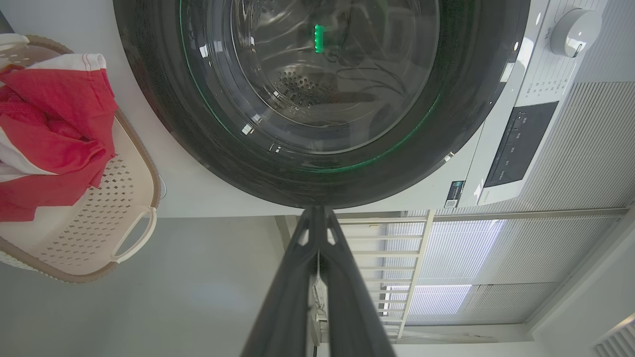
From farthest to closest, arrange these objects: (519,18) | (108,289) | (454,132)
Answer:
(108,289) → (454,132) → (519,18)

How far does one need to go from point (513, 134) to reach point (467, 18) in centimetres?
21.8

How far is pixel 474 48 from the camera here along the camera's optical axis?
0.26 meters

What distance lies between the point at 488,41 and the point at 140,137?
1.650 ft

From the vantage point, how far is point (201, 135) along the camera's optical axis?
34.1 centimetres

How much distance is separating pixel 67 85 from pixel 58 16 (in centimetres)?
13.3

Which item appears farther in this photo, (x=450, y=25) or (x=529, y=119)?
(x=529, y=119)

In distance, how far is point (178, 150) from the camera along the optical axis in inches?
15.99

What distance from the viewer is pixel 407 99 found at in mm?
330

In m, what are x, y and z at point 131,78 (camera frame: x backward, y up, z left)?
(-0.336, 0.140, 0.268)

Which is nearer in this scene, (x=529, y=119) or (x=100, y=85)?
(x=100, y=85)

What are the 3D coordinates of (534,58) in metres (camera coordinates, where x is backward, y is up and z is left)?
(-0.305, 0.155, -0.288)

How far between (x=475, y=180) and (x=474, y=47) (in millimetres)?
244

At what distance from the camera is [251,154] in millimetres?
371

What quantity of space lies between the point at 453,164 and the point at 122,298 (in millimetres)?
725

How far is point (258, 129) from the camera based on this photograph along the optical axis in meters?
0.39

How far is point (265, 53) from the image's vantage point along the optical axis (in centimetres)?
35.1

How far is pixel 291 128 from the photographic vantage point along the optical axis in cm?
39.7

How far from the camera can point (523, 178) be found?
430mm

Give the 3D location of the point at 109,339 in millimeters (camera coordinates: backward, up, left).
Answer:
(-473, -341, 429)

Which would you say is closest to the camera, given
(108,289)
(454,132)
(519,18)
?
(519,18)

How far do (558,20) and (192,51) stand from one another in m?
0.46

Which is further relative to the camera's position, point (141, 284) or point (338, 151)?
point (141, 284)
